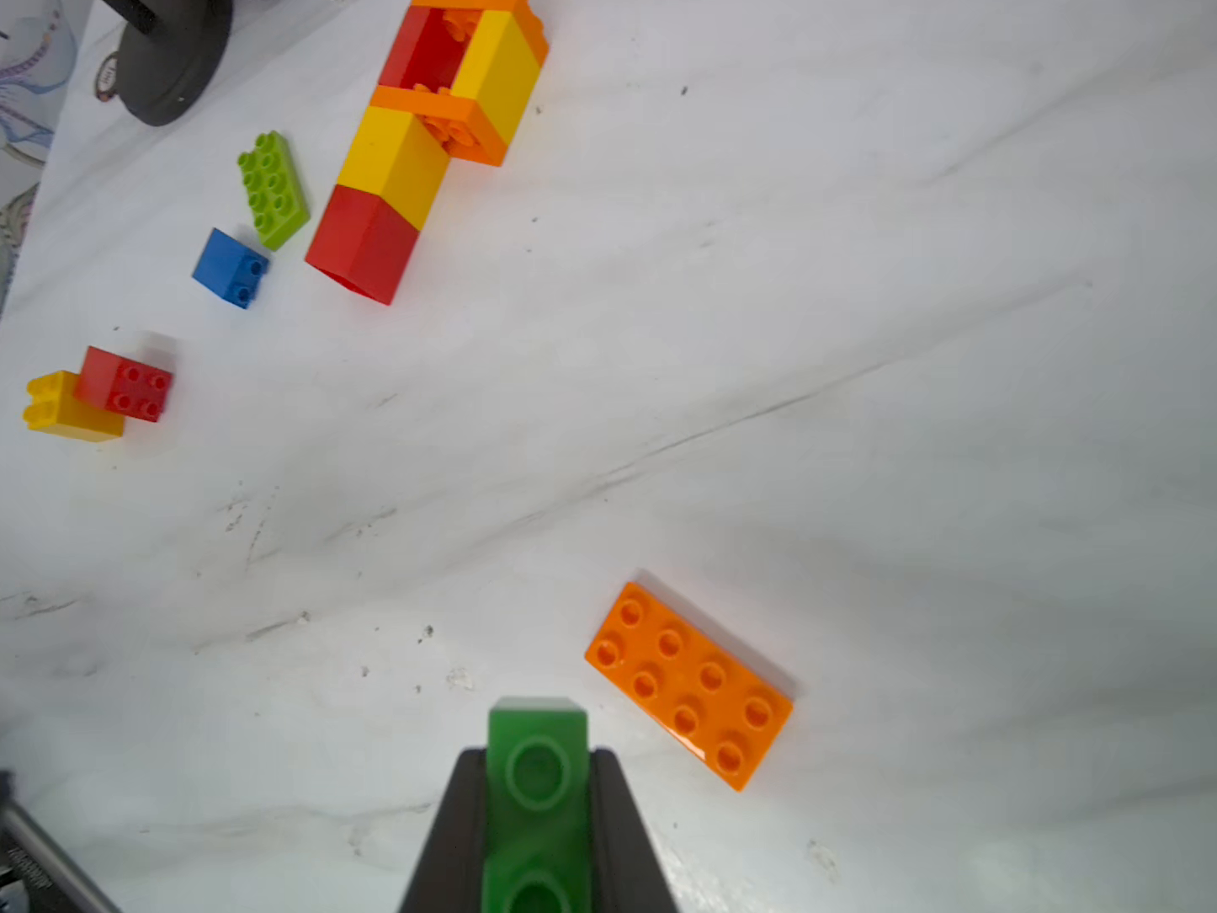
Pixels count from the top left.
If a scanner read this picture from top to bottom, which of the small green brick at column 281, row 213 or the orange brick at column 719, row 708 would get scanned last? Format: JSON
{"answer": "the orange brick"}
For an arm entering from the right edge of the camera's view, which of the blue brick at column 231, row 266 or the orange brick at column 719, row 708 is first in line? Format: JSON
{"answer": "the orange brick"}
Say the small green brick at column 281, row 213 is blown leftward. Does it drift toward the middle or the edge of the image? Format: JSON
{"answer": "the edge"}
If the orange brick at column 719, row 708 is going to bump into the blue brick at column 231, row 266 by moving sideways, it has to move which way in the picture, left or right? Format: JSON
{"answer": "left"}
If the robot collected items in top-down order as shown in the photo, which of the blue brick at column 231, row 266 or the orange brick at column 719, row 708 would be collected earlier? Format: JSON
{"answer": "the blue brick"}
